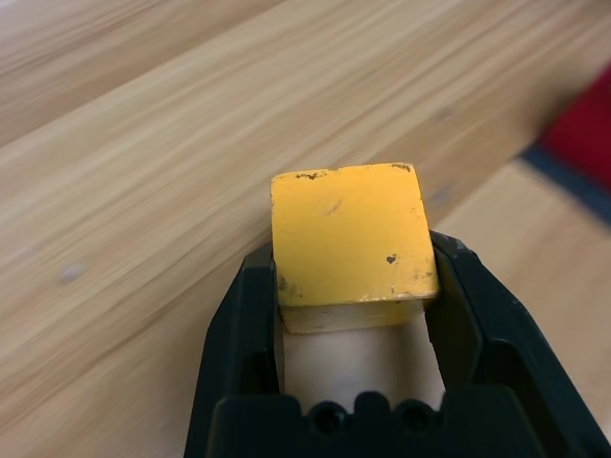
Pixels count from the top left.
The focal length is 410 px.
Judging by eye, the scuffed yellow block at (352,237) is 0.108 m from the camera.
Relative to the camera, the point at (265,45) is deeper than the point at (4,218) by 0.059 m.
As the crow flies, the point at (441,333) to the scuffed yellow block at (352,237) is 0.033 m.
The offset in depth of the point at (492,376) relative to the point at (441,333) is -0.021 m.
